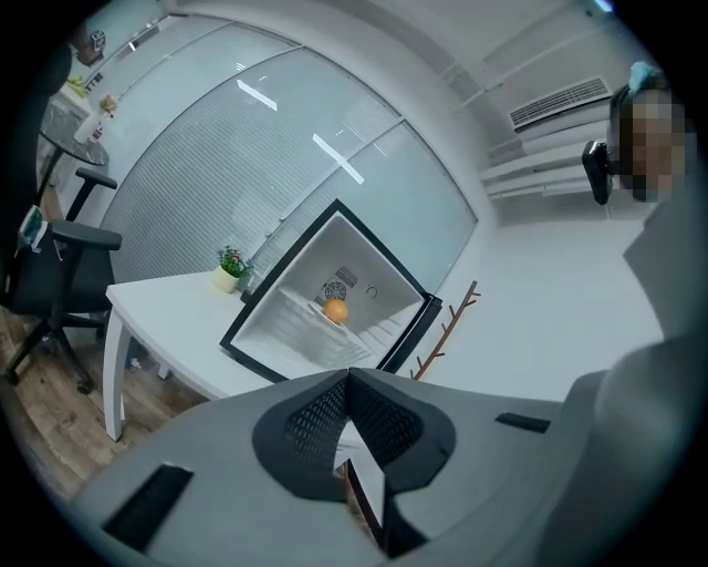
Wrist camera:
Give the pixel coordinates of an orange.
(335, 312)

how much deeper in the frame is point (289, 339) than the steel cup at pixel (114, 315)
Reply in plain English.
No steel cup in view, so I can't say.

